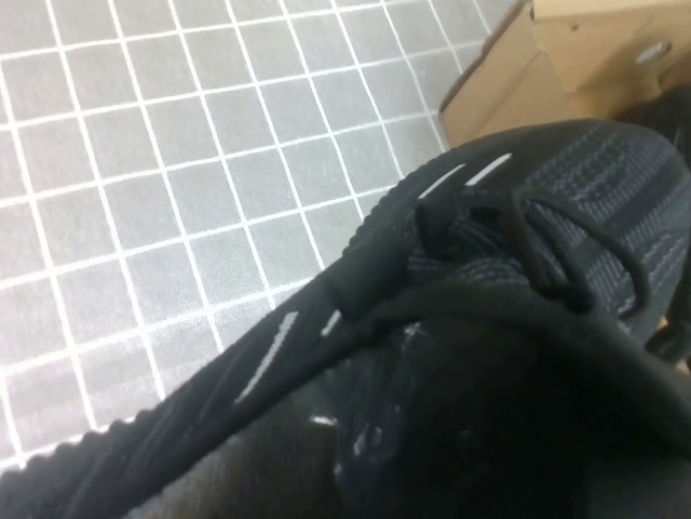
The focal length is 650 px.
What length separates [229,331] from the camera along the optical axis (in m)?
0.397

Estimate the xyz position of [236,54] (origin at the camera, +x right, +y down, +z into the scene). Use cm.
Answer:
(-7.0, -14.9, 46.0)

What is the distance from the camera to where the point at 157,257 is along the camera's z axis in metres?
0.401

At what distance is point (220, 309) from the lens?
1.312 feet

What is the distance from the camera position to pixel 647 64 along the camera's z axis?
522 millimetres

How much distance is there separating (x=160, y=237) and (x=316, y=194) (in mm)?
107

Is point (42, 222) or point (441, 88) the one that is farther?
point (441, 88)

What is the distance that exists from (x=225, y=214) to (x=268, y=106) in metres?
0.088

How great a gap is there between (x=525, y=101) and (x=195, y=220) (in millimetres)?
213

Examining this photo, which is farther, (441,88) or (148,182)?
(441,88)

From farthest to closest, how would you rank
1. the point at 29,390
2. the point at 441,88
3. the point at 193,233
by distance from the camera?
the point at 441,88 → the point at 193,233 → the point at 29,390

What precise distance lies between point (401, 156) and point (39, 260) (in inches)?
9.72

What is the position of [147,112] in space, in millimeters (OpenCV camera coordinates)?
(-124, -101, 429)

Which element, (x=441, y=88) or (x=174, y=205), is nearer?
(x=174, y=205)

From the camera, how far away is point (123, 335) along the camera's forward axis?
15.05 inches

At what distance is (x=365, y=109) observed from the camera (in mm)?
471

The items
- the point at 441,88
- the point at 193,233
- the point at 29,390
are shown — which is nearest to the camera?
the point at 29,390

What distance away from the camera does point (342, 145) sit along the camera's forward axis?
1.499ft

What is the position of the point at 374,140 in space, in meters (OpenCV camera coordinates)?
(0.027, -0.091, 0.465)

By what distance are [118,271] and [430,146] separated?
0.234 metres

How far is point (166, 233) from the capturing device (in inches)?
16.03

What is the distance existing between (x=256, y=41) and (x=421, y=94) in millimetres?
127

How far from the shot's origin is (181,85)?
44.2 centimetres
